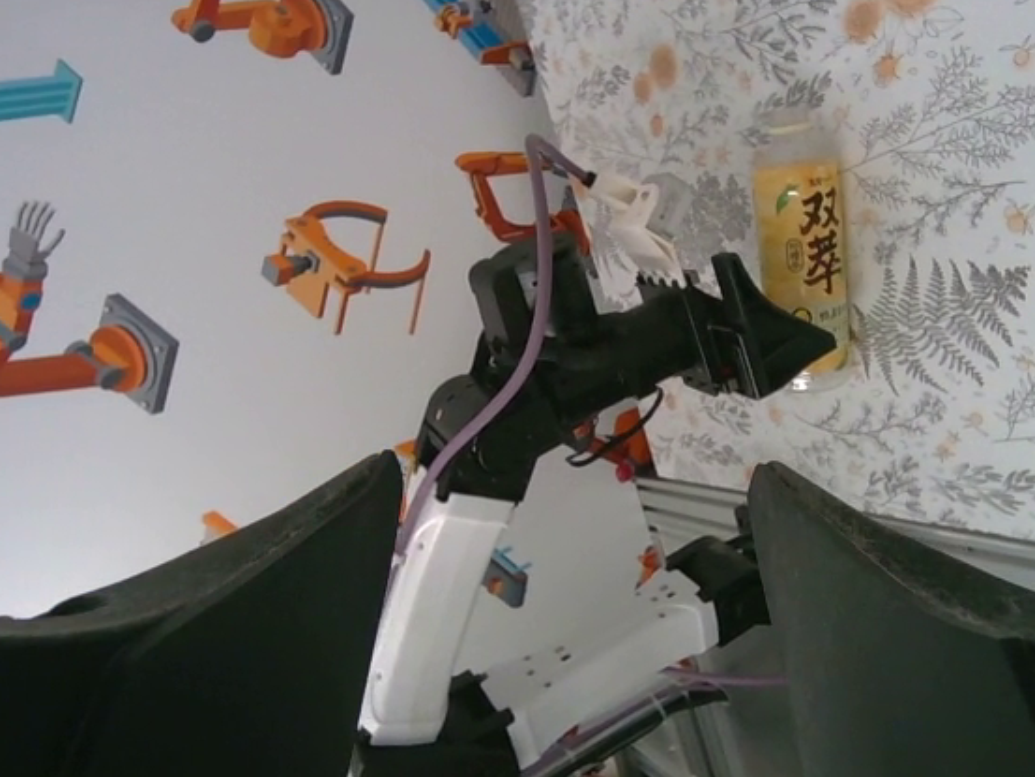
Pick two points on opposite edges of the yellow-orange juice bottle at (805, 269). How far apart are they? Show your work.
True size ≈ 22.9 cm
Edge pixels: (788, 112), (818, 388)
Size in pixels = √((818 - 788)² + (388 - 112)²) = 278 px
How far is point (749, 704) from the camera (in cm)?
91.5
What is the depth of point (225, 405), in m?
0.771
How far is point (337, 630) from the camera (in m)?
0.110
